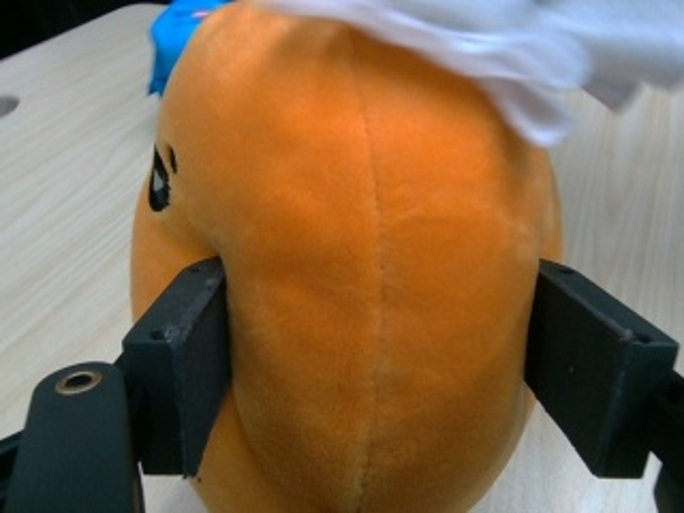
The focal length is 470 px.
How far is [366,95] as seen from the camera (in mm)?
71

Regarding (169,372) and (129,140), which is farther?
(129,140)

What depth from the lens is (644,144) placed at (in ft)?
0.910

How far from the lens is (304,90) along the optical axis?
7.1cm

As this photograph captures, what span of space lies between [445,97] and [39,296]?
22.0 centimetres

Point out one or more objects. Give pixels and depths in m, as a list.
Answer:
- orange plush toy (351, 266): 0.070 m

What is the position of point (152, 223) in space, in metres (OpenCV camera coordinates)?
(-0.039, -0.007, 0.094)

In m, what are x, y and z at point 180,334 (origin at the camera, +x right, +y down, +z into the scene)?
(-0.023, 0.011, 0.066)

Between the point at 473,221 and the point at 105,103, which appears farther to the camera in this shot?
the point at 105,103

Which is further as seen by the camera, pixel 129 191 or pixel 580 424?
pixel 129 191

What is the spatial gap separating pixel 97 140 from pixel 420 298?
31.8 centimetres

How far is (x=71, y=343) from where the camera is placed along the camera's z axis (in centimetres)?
19.7

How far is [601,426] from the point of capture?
7.3 centimetres

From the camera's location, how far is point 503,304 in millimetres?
78

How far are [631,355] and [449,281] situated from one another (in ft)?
0.093

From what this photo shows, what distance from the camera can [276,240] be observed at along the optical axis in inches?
2.84

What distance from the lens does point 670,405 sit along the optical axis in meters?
0.069
